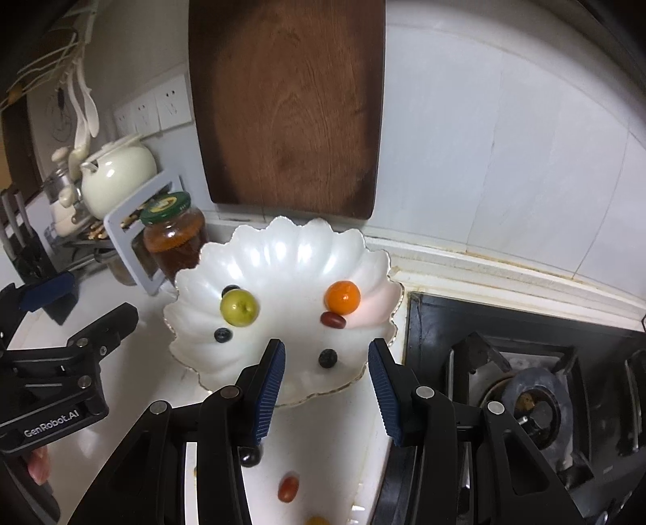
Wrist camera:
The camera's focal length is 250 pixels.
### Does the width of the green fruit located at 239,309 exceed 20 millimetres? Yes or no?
yes

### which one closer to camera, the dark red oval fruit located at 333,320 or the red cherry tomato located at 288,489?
red cherry tomato

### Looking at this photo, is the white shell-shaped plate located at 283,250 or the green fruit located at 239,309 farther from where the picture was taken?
white shell-shaped plate

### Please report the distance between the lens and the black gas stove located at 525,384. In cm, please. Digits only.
18.5

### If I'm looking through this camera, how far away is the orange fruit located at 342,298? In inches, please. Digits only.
11.7

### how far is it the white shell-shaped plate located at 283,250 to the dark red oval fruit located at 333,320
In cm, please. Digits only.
14.6

